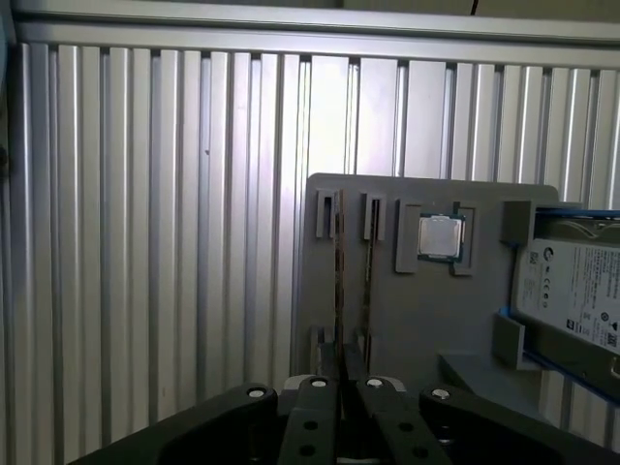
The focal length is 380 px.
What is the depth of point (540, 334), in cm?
27.0
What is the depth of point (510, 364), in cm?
28.6
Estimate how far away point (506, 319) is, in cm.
29.6
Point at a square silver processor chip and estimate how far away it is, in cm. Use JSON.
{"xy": [440, 242], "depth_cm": 29.9}
